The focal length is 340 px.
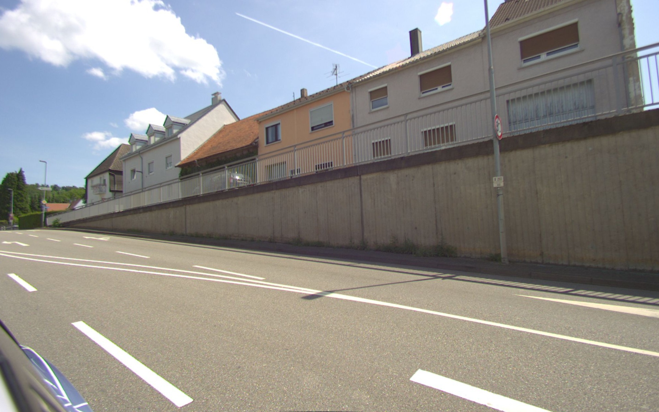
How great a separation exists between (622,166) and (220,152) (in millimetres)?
26384

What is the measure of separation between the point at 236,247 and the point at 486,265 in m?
9.46

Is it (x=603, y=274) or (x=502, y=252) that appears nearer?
(x=603, y=274)

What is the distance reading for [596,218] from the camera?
7.29 meters

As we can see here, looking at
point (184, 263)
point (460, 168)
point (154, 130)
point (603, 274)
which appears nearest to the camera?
point (603, 274)

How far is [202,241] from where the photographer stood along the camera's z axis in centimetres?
1669

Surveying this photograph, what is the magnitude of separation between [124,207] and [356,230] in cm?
2146

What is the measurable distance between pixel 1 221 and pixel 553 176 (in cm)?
10237

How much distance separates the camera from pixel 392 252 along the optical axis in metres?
10.3

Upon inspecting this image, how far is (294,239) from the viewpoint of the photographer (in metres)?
13.2

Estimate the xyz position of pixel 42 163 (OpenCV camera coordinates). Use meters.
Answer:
(-35.43, -5.07, 43.09)

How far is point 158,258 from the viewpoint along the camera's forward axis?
37.2 ft

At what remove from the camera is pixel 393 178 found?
413 inches

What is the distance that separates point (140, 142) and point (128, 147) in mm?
11998

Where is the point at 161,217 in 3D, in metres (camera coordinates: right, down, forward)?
(-10.08, 0.74, 21.15)

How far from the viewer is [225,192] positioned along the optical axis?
16.4 meters

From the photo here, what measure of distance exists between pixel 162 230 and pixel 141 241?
206cm

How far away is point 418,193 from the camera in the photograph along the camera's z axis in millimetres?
9989

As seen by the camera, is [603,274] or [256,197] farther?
[256,197]

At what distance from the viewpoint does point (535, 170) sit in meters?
8.05

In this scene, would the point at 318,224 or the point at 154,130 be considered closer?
the point at 318,224

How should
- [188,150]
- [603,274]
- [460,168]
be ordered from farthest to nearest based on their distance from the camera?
1. [188,150]
2. [460,168]
3. [603,274]

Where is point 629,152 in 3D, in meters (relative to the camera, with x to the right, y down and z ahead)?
(6.21, -1.02, 6.96)
